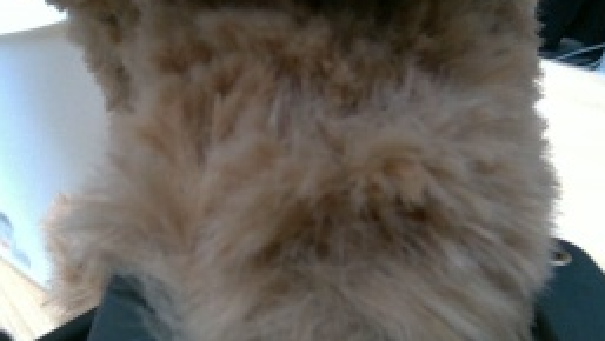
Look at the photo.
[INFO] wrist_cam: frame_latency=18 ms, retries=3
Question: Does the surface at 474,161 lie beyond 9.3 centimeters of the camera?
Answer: no

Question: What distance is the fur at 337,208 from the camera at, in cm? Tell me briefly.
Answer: Roughly 6.2 centimeters.

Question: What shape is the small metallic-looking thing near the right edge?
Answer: It looks small and rounded, roughly like an oval.

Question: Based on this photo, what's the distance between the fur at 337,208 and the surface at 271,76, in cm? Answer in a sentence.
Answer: It's about 1.9 centimeters.

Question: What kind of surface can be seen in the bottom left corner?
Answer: A pale, light wood-coloured surface

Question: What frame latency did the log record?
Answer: The log recorded a frame latency of 18 ms.

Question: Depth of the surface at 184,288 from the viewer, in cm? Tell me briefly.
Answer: Looks like 6.4 centimeters.

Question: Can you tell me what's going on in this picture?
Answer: A fluffy brown object fills most of the view, so close that its overall form is hard to make out. Dark parts show at the bottom corners, with a pale bluish-white object on the left and a bright, washed-out area on the right.

